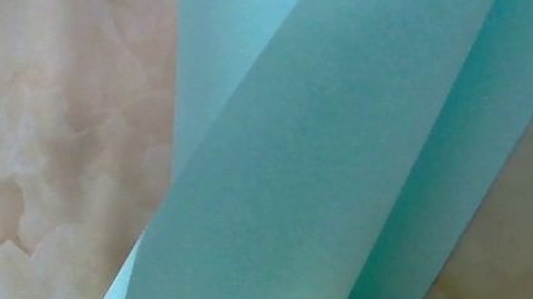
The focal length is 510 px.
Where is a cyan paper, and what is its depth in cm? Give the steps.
Location: (267, 225)
Opposite edges: (227, 100), (399, 186)
Size in the image = √((399 − 227)² + (186 − 100)²) = 192 px
Physical size ≈ 3.0 cm
Distance = focal length × physical size / size in the image = 510 × 3.0 / 192 = 8.0 cm
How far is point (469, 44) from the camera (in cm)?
7.4
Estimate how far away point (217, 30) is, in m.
0.12
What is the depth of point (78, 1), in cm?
15.4
